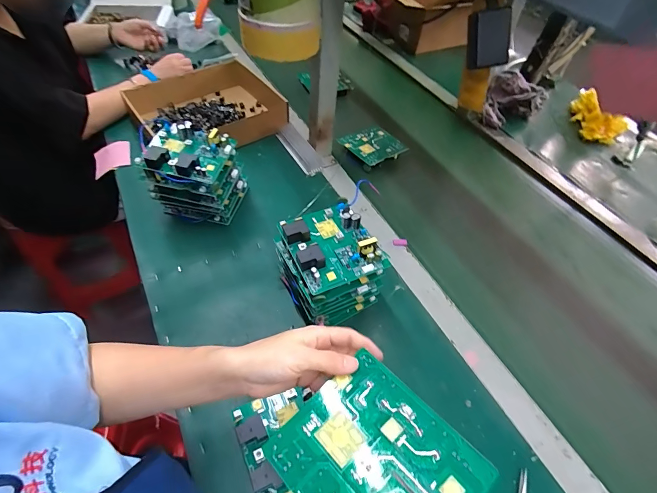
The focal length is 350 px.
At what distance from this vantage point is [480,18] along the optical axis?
32.3cm

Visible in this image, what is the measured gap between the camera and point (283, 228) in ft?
1.537

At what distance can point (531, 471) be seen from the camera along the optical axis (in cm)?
43.2

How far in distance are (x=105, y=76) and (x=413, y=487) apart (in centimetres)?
114.3

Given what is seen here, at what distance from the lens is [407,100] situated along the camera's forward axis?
3.668 ft

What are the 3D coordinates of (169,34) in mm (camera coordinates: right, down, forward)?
(-436, -581, 953)

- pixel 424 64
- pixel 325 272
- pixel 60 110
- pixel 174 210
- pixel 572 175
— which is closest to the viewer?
pixel 325 272

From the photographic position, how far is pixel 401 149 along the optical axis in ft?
2.618

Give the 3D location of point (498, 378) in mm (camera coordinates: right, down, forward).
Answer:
(246, 191, 503)

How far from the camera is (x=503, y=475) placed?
1.408ft

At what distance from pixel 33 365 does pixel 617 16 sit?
0.494m

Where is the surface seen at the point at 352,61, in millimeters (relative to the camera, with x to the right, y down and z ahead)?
(88, -687, 1291)

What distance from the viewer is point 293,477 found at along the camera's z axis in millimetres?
253

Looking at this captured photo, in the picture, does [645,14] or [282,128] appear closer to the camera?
[645,14]

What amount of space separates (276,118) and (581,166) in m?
0.727

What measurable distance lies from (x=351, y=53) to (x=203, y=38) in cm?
54.4

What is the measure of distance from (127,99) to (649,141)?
1.262 metres

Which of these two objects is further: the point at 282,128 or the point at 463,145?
the point at 463,145

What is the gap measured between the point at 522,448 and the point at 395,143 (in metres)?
0.621

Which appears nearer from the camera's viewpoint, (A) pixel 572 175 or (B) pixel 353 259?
(B) pixel 353 259

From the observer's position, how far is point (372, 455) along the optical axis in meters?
0.259

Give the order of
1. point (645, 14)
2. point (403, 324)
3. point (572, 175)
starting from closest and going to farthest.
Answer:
point (645, 14), point (403, 324), point (572, 175)

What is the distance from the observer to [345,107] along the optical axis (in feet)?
3.244
